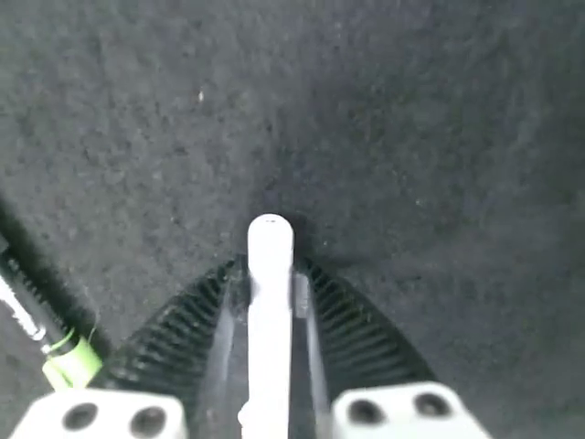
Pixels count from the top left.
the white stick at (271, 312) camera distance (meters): 0.123
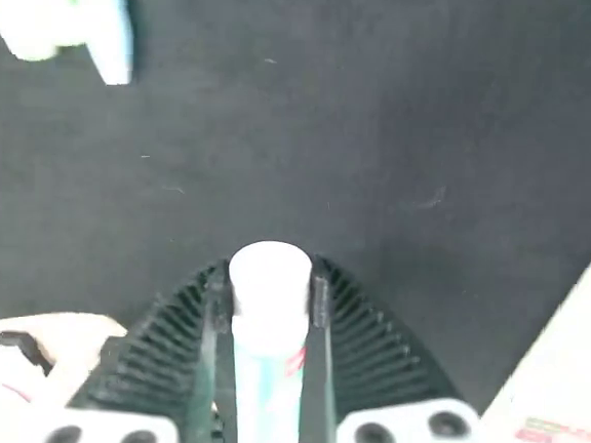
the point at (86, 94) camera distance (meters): 0.179
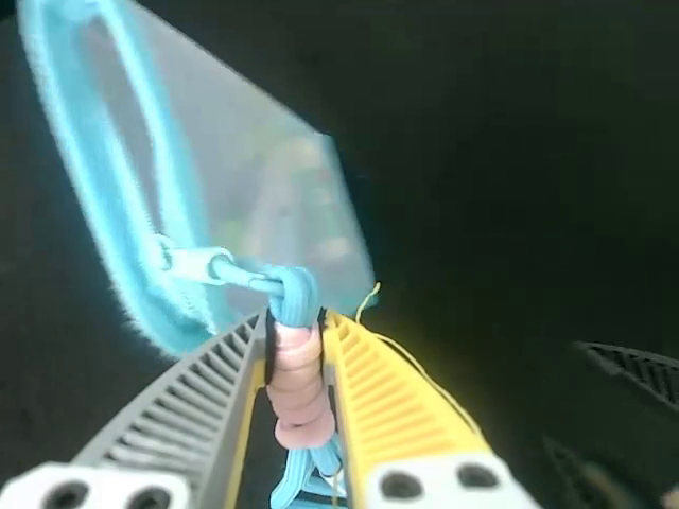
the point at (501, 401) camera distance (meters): 0.309
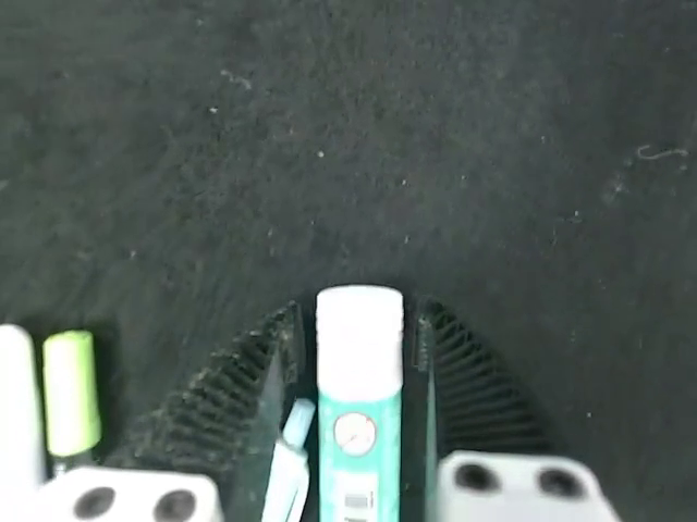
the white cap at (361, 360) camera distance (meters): 0.122
